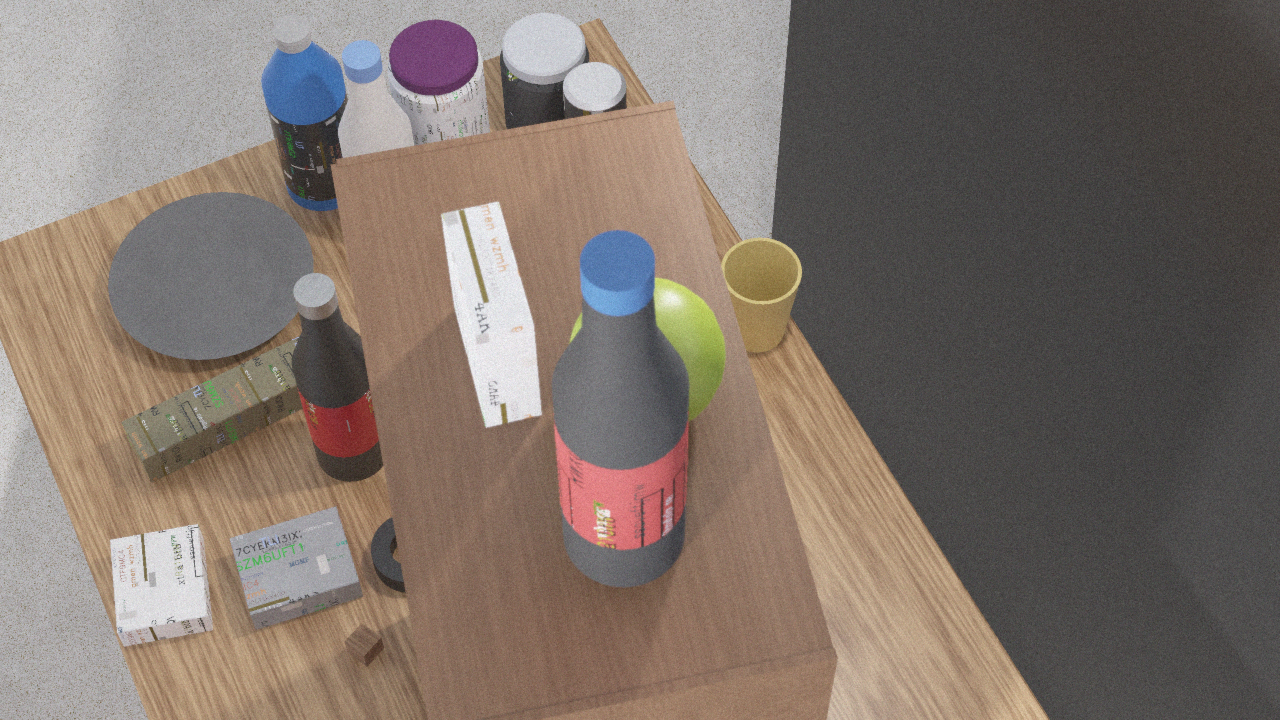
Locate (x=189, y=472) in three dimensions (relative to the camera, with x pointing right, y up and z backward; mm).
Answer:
(-366, -92, -1678)

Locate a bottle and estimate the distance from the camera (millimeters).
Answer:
(621, 422), 874 millimeters

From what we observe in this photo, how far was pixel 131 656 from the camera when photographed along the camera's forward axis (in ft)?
5.217

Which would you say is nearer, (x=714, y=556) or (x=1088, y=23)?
(x=714, y=556)

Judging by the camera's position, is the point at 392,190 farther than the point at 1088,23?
No

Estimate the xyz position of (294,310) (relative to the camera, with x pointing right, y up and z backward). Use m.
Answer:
(-0.291, 0.042, -1.736)

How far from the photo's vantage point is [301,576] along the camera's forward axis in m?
1.595

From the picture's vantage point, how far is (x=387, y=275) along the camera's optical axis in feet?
3.601

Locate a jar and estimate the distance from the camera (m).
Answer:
(538, 67), 1.760 m

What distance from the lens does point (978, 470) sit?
6.884ft

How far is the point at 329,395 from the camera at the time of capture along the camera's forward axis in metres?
1.559

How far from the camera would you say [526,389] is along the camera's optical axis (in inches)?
40.39

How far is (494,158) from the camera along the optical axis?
44.86 inches

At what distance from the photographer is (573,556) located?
998mm

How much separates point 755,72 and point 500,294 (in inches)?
74.15

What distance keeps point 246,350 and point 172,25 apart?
4.224 ft

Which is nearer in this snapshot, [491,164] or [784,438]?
[491,164]

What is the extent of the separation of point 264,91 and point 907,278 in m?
0.700

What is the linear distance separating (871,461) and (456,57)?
478 mm
